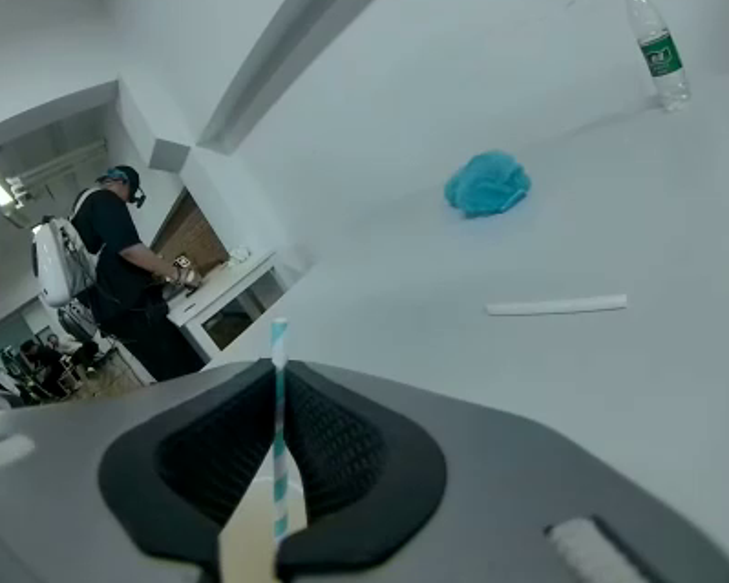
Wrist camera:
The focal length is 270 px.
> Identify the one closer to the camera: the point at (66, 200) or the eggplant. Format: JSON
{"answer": null}
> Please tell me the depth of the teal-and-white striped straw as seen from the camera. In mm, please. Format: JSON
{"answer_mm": 107}
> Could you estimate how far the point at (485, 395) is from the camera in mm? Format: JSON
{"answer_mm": 224}
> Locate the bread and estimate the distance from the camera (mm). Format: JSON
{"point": null, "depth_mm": null}
